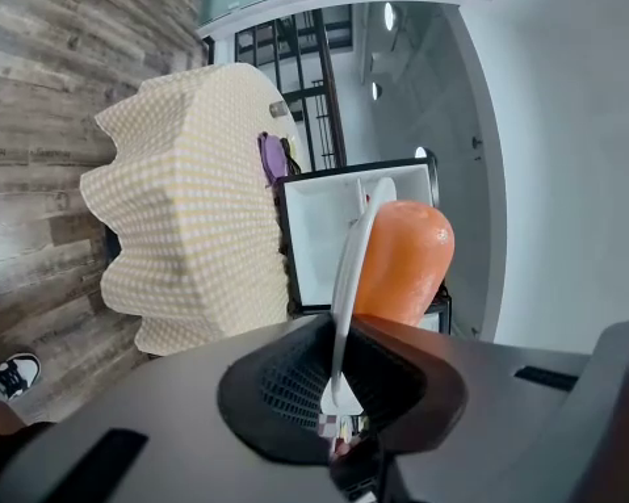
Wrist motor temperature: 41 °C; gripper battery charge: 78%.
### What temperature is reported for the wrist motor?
The wrist motor temperature is reported as 41 °C.

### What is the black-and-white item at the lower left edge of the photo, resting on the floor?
A shoe.

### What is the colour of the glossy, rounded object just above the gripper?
The glossy, rounded object is orange.

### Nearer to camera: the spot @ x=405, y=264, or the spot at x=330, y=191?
the spot @ x=405, y=264

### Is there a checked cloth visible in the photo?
Yes, there is.

